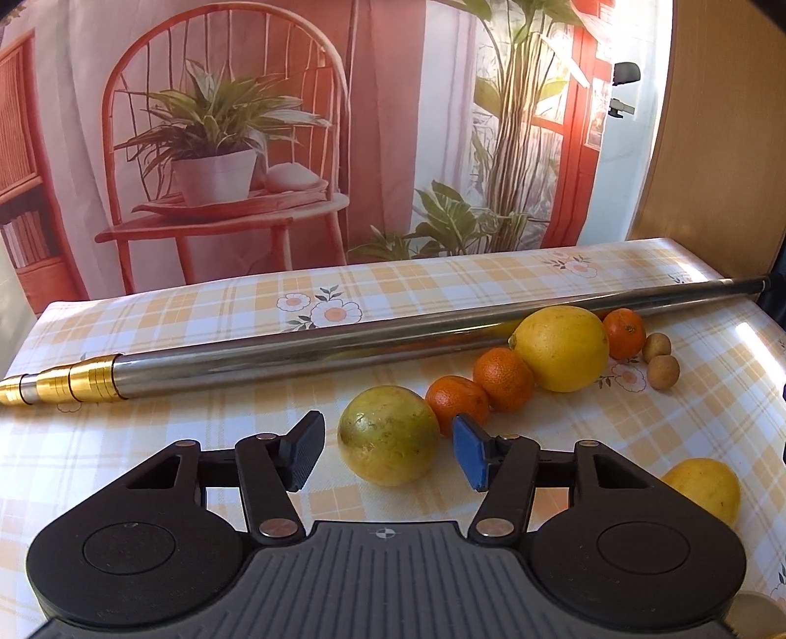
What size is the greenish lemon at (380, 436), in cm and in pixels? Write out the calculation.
True span ≈ 4.7 cm
Edges: (337, 438), (439, 434)
Span in pixels = √((439 - 337)² + (438 - 434)²) = 102 px
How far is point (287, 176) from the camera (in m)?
0.538
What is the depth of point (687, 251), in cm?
45.2
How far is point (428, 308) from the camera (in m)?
0.289
